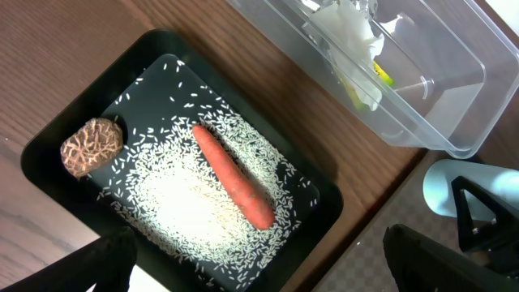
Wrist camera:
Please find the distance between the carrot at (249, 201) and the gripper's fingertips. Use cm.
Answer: Around 18.4 cm
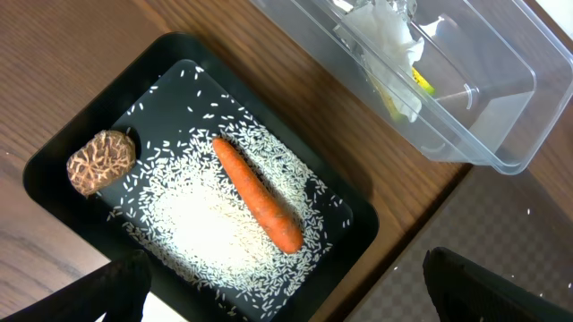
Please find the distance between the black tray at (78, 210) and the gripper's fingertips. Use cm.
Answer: Around 25.7 cm
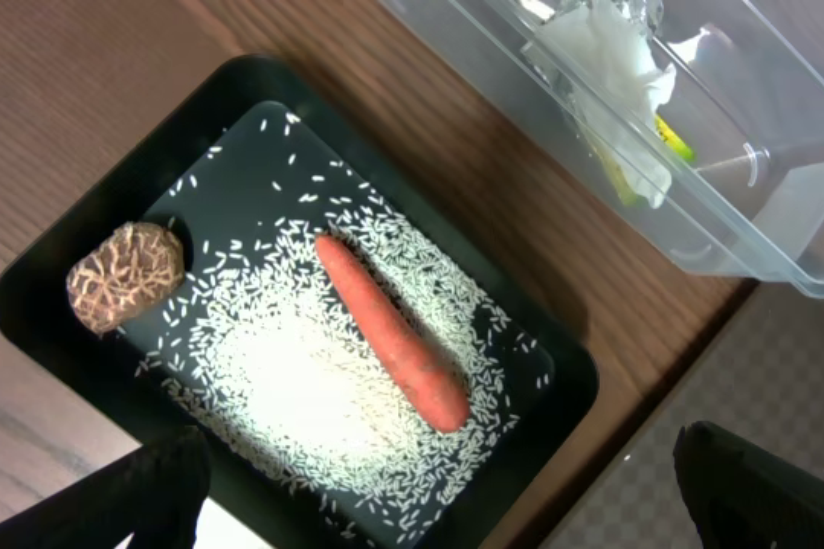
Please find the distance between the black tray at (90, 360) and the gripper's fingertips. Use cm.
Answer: Around 25.6 cm
